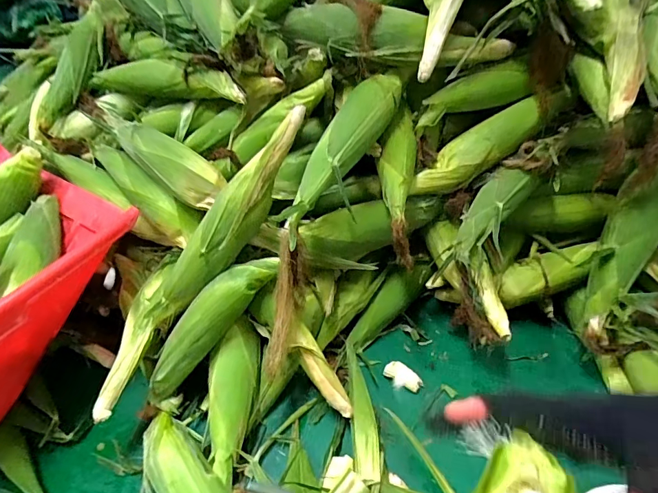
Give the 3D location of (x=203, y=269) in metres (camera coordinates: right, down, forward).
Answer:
(-0.168, 0.031, 0.553)

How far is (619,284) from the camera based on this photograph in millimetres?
571

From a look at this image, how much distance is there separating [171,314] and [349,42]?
459mm

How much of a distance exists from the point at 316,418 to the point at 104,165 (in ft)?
1.749

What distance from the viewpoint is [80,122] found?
708 millimetres

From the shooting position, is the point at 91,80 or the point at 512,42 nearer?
the point at 512,42

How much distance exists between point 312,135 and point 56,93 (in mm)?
433

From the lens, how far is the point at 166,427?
0.545 metres

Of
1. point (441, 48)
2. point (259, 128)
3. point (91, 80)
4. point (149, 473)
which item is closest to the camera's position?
point (149, 473)

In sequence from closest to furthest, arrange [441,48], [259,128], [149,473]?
1. [149,473]
2. [441,48]
3. [259,128]

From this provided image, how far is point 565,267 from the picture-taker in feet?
2.109

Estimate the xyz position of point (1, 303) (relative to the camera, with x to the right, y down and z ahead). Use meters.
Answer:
(-0.379, 0.067, 0.479)

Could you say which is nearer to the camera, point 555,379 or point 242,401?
point 242,401

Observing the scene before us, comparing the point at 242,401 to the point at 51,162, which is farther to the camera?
the point at 51,162

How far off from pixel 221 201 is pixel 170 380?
25.3 centimetres

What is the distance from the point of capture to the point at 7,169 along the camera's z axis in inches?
25.52

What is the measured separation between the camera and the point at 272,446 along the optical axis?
1.827ft

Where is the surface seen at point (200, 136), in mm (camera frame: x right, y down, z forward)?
(-220, -188, 709)

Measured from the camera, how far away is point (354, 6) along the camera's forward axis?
1.917 ft

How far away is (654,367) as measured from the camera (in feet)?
1.882

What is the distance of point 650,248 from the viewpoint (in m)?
0.575

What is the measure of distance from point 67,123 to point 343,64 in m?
0.495
